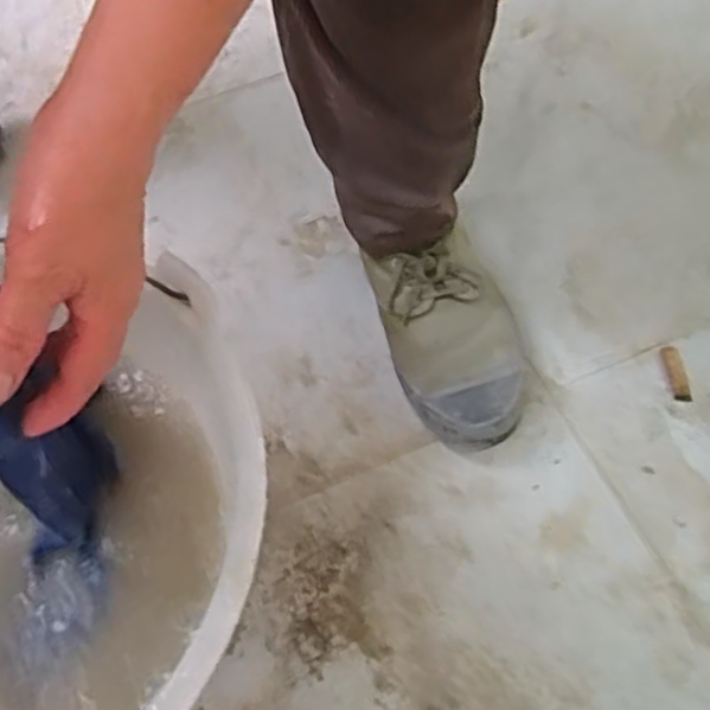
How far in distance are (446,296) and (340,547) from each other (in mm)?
188

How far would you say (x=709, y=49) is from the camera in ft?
2.71

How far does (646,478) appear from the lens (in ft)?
2.06

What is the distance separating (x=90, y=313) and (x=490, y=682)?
0.37 m

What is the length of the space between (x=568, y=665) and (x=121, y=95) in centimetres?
45.5

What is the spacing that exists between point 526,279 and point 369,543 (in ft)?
0.83

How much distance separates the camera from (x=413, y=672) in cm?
56.2

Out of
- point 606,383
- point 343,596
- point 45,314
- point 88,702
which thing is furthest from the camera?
point 606,383

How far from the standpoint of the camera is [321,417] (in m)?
0.63

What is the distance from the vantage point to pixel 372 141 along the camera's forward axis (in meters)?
0.53

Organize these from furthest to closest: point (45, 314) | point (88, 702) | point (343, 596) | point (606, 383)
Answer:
point (606, 383)
point (343, 596)
point (88, 702)
point (45, 314)

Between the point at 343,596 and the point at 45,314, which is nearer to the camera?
the point at 45,314

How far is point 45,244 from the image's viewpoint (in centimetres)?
29.2

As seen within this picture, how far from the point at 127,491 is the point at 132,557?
3.5cm

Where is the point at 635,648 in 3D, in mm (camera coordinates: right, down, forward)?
(170, 177, 579)

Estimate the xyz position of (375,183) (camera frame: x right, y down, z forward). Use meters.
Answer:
(0.012, -0.117, 0.561)

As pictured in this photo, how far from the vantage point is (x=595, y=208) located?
0.73m

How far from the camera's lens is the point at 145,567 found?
45.0 cm

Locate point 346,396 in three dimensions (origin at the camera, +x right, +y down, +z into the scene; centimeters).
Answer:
(-0.9, 2.8, 64.3)

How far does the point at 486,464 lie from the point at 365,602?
128 millimetres

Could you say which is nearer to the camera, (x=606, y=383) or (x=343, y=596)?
(x=343, y=596)

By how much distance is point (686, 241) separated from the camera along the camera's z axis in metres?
0.72
